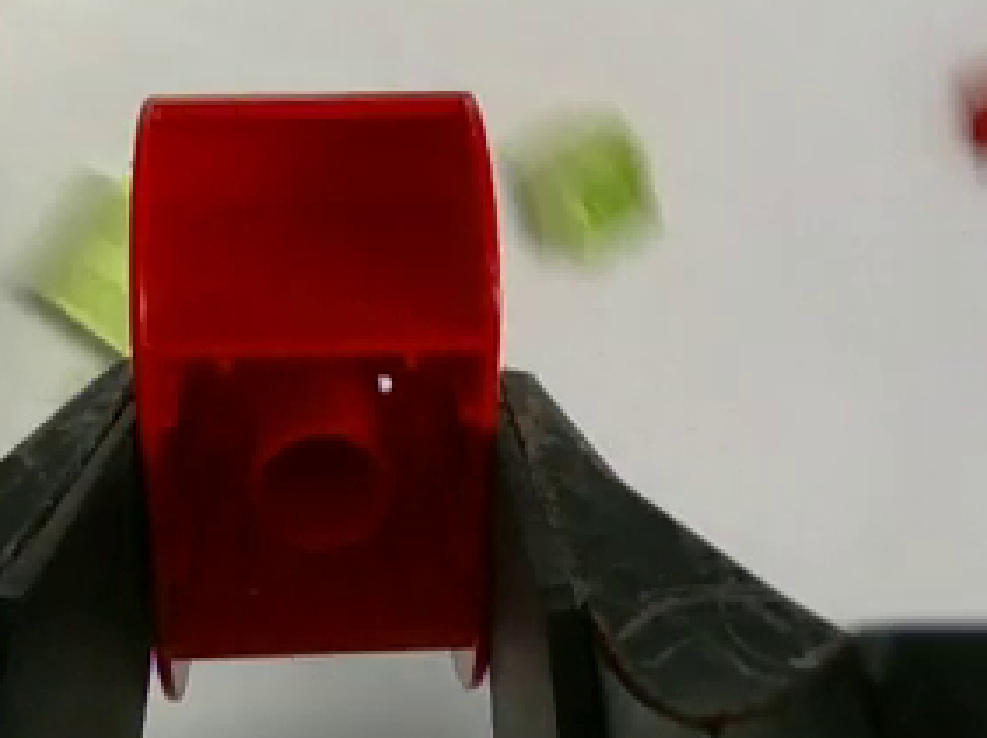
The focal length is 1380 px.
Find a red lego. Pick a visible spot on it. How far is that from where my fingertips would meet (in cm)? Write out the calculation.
Where the fingertips would meet: at (327, 398), depth ≈ 14.9 cm
Red lego: at (316, 375), depth ≈ 12.4 cm
Ahead = object depth − fingertip depth = 12.4 − 14.9 = -2.5 cm
Right of the fingertips ≈ 0.0 cm
Down from the fingertips ≈ -0.5 cm
Distance = √(ahead² + right² + down²) = √((-2.5)² + 0.0² + (-0.5)²) = 2.5 cm
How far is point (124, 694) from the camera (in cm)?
11.7
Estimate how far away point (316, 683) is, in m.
0.41
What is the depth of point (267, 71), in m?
0.35
